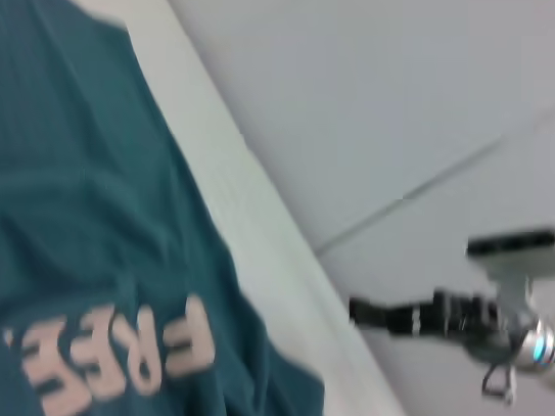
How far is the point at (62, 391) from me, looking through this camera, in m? I'd estimate 0.301 m.
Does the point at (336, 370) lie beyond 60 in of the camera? no
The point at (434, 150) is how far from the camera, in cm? I'd estimate 92.5 cm.
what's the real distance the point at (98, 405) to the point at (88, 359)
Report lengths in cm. It's about 3.0 cm.
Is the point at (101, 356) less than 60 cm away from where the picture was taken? yes
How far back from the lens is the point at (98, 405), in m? 0.317 m.
